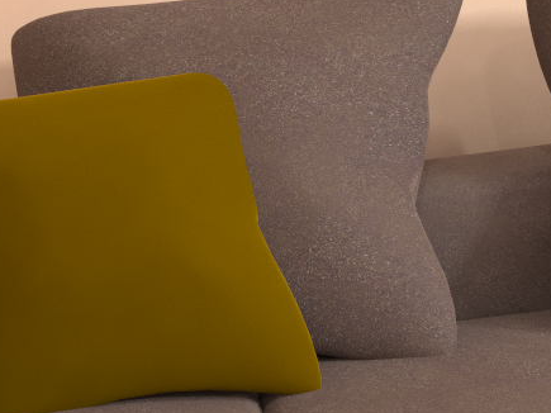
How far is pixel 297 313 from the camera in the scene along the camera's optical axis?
5.22 feet

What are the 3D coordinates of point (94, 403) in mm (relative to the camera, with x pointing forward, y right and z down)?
(1508, -246, 269)

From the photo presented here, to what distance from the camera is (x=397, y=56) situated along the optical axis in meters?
1.79

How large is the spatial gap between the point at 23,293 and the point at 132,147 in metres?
0.26

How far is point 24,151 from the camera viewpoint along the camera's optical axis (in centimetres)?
154

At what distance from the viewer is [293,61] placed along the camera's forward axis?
1.74 meters

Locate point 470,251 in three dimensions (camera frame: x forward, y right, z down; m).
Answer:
(1.84, 0.31, 0.07)

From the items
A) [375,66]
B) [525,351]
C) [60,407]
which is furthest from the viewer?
[375,66]

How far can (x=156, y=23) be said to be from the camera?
1.84 meters

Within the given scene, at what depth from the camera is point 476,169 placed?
190 cm

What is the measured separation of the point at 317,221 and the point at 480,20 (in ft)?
2.52

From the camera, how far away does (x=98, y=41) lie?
1827 millimetres

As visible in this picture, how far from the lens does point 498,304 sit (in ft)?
6.11

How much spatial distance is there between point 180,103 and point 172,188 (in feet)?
0.53

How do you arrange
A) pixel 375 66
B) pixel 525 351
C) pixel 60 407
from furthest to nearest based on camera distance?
pixel 375 66 → pixel 525 351 → pixel 60 407

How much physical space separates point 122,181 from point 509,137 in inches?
39.6

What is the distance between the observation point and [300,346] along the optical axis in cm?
157

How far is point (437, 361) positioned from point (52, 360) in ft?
1.78

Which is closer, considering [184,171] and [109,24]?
[184,171]

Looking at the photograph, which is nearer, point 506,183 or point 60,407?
point 60,407

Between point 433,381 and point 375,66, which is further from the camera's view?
point 375,66

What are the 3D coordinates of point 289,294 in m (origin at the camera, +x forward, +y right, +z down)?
(1.60, 0.02, 0.12)

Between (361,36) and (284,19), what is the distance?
0.41 ft
